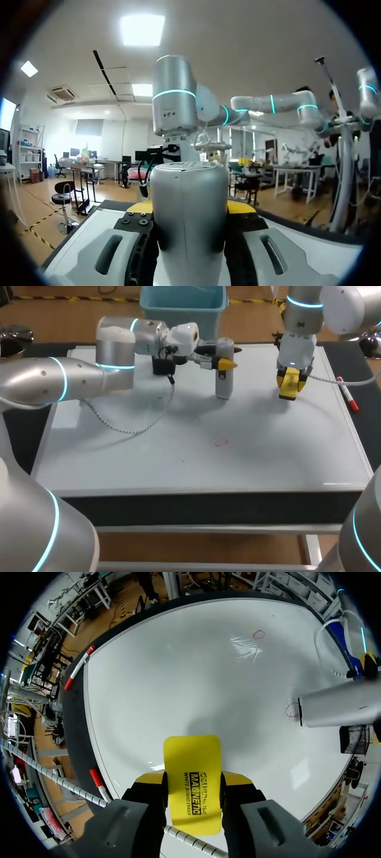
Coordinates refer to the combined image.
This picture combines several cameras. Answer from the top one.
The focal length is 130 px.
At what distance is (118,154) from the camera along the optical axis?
3.978 meters

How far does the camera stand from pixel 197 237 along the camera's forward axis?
0.063m

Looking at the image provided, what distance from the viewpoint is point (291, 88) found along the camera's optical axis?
2161 millimetres

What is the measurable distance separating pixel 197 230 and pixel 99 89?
3.748 metres

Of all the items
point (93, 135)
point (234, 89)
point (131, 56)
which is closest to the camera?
point (131, 56)

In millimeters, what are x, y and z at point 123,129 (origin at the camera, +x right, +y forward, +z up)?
(-2555, 4123, 635)

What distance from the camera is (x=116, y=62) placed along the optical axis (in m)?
1.603

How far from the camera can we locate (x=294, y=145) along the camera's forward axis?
3.106 m

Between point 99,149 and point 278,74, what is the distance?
5.758 m

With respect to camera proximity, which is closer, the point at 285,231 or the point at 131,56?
the point at 285,231

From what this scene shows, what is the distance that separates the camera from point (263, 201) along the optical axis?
2.382 m

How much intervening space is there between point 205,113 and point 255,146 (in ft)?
16.349

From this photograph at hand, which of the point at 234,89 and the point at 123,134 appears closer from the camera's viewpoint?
the point at 234,89

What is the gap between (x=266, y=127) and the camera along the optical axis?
4.545 m

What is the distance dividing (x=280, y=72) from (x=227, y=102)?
1.909 m

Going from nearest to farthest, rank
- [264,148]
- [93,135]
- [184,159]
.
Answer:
1. [184,159]
2. [93,135]
3. [264,148]

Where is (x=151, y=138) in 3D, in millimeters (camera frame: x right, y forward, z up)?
(-1525, 4475, 328)

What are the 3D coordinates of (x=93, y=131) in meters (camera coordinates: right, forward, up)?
(-3.782, 3.659, 0.609)

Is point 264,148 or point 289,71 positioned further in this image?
point 264,148

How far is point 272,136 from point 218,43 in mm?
4335

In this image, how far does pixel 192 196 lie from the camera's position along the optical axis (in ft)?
0.211

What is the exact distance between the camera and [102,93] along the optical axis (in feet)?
8.537

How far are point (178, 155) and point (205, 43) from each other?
6.589 feet
